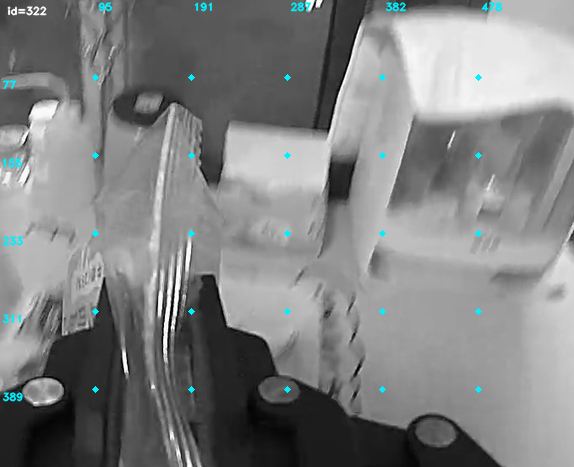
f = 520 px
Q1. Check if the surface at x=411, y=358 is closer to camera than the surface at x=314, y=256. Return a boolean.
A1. True

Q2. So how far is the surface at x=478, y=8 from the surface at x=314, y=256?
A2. 35.3cm

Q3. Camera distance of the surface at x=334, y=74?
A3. Around 62.4cm.

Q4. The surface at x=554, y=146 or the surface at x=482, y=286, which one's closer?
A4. The surface at x=554, y=146, by the look of it.

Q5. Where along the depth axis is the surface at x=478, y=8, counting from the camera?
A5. Looks like 54.7cm.

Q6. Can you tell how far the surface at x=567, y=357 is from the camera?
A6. I'd estimate 54.4cm.

